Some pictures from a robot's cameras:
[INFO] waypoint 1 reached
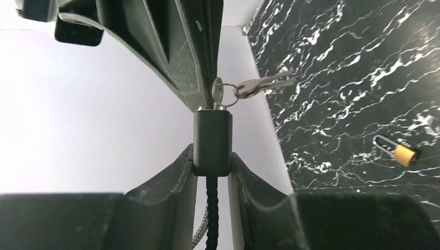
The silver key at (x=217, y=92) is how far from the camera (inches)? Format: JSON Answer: {"answer_in": 4.7}
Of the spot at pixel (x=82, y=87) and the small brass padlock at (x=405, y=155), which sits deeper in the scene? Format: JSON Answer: {"answer": "spot at pixel (x=82, y=87)"}
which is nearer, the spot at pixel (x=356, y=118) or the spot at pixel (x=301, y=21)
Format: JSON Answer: {"answer": "spot at pixel (x=356, y=118)"}
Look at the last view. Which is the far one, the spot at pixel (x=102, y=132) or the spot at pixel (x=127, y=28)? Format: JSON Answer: {"answer": "spot at pixel (x=102, y=132)"}
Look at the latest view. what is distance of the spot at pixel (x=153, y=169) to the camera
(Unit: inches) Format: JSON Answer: {"answer_in": 26.4}
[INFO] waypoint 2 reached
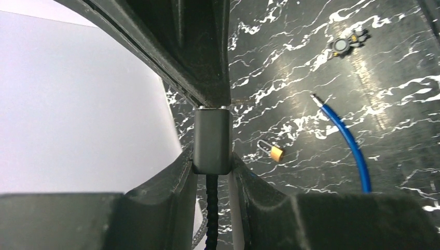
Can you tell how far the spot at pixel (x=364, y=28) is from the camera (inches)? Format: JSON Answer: {"answer_in": 14.9}
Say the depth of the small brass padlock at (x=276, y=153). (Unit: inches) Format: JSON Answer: {"answer_in": 20.7}
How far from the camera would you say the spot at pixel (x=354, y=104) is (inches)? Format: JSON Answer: {"answer_in": 15.9}
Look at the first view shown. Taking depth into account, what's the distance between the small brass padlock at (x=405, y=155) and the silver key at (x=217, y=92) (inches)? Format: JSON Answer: {"answer_in": 15.9}
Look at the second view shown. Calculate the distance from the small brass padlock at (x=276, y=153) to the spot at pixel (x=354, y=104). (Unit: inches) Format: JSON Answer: {"answer_in": 7.6}
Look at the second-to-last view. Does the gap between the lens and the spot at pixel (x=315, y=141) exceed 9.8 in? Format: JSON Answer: {"answer": true}
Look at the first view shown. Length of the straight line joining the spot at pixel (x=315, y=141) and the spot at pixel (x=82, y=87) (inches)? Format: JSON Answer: {"answer_in": 28.0}
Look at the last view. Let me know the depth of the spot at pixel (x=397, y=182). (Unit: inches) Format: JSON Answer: {"answer_in": 14.7}
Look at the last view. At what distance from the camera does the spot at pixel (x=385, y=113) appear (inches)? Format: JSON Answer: {"answer_in": 14.7}
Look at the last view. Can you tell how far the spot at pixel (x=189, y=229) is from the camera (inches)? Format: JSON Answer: {"answer_in": 4.4}
